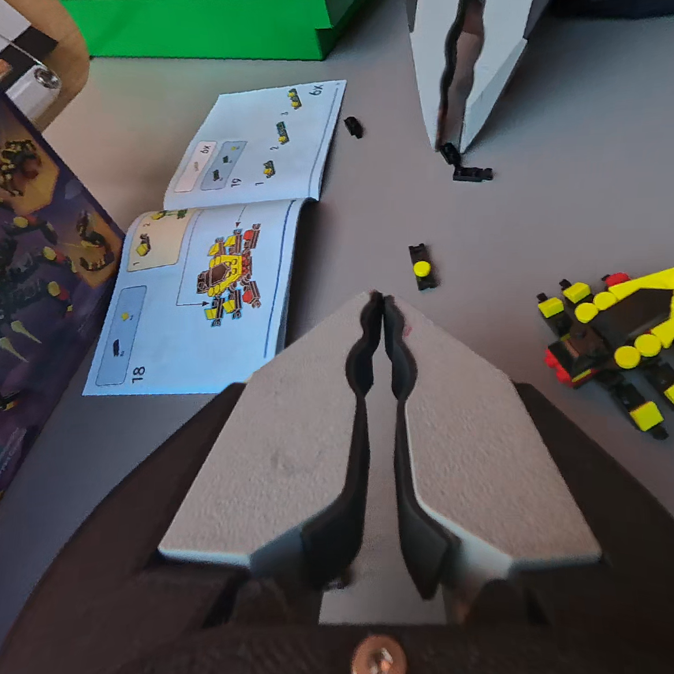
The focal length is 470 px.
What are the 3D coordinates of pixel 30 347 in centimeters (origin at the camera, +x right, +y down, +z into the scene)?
(-13.7, 0.5, 22.9)

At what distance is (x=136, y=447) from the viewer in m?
0.219

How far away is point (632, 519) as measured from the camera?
2.53 inches

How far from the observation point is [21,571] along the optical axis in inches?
7.88

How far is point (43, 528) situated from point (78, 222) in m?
0.143

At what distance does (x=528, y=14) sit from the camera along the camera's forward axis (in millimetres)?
238

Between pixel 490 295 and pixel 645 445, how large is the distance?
0.295ft

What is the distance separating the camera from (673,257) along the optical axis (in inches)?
7.89

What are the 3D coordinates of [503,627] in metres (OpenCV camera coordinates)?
(0.020, 0.035, 0.054)

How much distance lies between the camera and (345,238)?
260mm

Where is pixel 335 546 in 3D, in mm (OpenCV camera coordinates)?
(0, 32, 72)

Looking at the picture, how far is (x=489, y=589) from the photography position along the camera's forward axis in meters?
0.058

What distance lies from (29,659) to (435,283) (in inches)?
7.87

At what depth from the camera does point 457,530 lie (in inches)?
2.59

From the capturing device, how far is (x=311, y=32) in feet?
1.170
